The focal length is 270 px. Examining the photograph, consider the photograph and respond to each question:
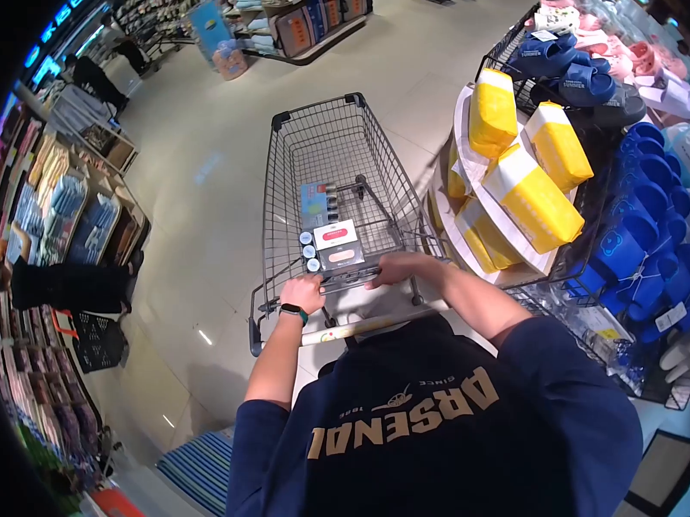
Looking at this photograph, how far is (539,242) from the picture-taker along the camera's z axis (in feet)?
1.381

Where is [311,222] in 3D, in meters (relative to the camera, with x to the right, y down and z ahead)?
(-0.136, -0.145, 1.070)

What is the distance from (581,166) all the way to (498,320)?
15.34 inches

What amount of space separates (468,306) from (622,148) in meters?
0.537

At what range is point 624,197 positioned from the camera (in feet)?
0.898

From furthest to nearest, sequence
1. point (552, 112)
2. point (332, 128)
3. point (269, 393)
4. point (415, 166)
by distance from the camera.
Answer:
point (415, 166) → point (332, 128) → point (552, 112) → point (269, 393)

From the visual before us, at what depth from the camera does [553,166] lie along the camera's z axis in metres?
0.417

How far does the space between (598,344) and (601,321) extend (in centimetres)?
36.7

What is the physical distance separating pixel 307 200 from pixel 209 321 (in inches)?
40.50

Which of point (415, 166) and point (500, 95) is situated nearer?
point (500, 95)

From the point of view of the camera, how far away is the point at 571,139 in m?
0.377

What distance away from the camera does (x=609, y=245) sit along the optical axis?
28.5cm

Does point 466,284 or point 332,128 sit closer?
point 466,284

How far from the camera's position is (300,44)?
1660mm

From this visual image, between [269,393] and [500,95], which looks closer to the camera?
[269,393]

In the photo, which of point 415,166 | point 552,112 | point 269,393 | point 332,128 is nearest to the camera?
point 269,393

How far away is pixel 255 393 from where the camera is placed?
1.175 ft

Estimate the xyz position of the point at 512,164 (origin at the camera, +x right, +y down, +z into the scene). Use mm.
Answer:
(302, -178, 396)

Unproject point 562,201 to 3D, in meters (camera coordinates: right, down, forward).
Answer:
(0.402, -0.110, 0.366)

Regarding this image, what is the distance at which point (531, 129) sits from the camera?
464 millimetres

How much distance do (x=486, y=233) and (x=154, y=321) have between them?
2.011 m

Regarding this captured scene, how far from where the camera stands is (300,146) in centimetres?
107.5

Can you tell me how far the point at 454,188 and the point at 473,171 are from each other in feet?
0.895
